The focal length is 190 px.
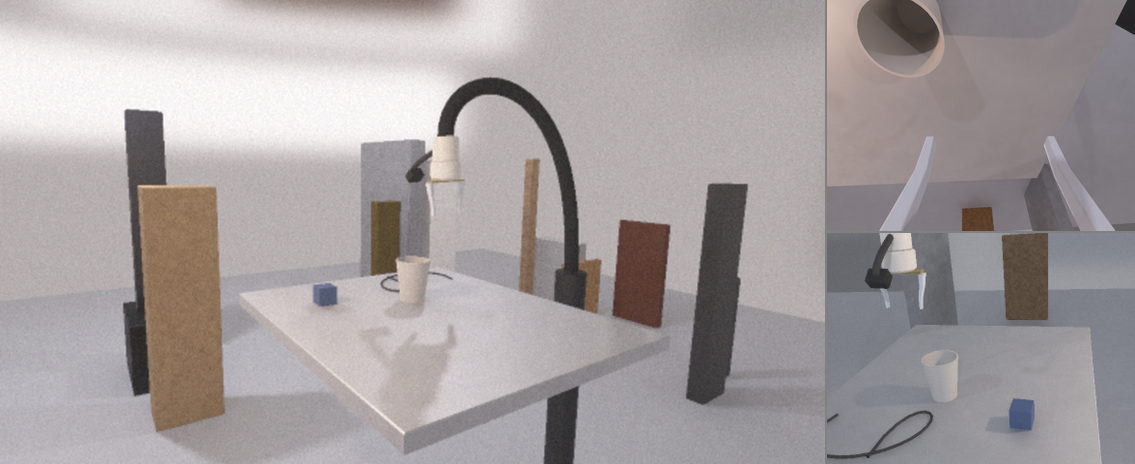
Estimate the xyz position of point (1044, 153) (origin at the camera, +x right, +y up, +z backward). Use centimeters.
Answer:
(16.9, -10.1, -50.3)

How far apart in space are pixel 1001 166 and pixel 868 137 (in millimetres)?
342

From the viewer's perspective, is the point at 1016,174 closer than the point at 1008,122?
No

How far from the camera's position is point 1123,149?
2193mm

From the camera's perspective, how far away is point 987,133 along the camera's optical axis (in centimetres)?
43.1

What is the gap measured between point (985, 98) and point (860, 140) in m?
0.295

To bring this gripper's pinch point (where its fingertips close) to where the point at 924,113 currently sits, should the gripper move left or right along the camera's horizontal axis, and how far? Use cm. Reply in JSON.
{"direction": "left", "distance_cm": 11.9}

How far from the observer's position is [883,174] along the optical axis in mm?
516

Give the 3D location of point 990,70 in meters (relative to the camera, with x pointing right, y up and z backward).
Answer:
(0.016, 0.077, -0.321)

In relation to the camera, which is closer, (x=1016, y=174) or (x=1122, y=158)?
(x=1016, y=174)

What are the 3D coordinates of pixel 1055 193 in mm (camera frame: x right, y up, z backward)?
(802, -844, -2022)

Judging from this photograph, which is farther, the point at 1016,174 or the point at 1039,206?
the point at 1039,206

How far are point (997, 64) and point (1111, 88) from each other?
1.633 metres

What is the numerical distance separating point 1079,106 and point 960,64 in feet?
5.371

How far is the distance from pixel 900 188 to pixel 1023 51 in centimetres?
264.4

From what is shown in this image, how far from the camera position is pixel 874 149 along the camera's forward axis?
0.443 meters

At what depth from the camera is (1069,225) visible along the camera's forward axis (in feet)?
5.900

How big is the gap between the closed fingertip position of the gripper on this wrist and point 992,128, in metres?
0.294

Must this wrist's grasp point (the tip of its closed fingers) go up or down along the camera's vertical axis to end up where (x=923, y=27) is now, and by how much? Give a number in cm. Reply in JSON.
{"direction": "up", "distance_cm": 14.0}

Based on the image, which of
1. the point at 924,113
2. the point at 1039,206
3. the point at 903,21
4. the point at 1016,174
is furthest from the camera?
the point at 1039,206

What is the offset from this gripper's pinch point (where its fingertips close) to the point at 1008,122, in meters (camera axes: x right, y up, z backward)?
(0.053, 0.002, -0.285)

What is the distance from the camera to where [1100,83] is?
1.511 m

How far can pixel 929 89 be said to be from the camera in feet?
1.110

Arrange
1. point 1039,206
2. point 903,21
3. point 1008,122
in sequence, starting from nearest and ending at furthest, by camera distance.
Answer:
point 903,21
point 1008,122
point 1039,206

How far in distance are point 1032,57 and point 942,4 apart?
0.520ft

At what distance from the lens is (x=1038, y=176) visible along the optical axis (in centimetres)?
226.3

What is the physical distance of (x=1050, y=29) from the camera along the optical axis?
0.280m
